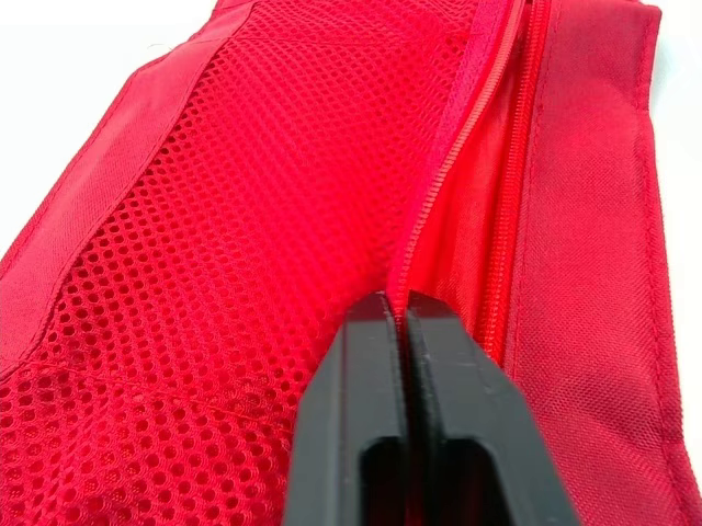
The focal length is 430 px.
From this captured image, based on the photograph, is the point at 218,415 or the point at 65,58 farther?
the point at 65,58

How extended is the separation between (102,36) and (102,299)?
17.0 cm

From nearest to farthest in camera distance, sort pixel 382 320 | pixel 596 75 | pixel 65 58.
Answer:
1. pixel 382 320
2. pixel 596 75
3. pixel 65 58

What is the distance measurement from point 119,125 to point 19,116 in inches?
2.77

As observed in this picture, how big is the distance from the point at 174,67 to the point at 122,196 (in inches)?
2.54

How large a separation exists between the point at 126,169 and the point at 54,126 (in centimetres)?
7.2

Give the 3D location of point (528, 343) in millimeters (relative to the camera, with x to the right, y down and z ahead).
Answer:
(38, 17, 92)

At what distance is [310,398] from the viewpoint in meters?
0.06

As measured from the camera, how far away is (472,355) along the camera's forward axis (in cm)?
6.6

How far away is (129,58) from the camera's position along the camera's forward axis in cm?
19.3

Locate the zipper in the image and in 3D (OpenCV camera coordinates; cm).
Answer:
[483,99], at (3.4, -4.3, 11.4)

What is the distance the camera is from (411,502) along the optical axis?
6.6 centimetres

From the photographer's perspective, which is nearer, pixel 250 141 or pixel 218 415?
pixel 218 415

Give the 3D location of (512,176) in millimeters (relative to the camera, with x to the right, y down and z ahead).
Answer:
(41, -22, 111)

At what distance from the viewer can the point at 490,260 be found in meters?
0.10

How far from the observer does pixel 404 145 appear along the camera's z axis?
12.3 cm

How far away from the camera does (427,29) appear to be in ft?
0.47

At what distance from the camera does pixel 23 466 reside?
0.09 m
